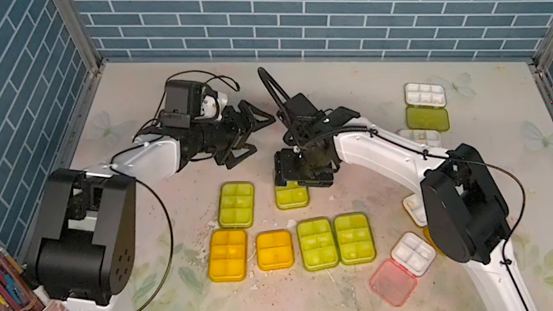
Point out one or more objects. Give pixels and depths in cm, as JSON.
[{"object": "pink pillbox", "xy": [395, 281], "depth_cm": 87.6}, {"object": "green pillbox", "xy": [355, 239], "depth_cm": 91.3}, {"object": "green pillbox", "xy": [318, 246], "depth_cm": 89.9}, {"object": "small orange pillbox front", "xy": [275, 249], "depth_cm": 90.0}, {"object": "green pillbox sideways", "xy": [236, 199], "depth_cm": 96.8}, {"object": "orange pillbox", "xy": [227, 260], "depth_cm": 88.0}]
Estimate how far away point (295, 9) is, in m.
1.15
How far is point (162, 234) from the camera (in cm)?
93.4
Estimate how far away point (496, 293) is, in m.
0.62
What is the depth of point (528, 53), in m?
1.27
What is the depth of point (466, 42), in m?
1.24
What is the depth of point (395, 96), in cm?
116.2
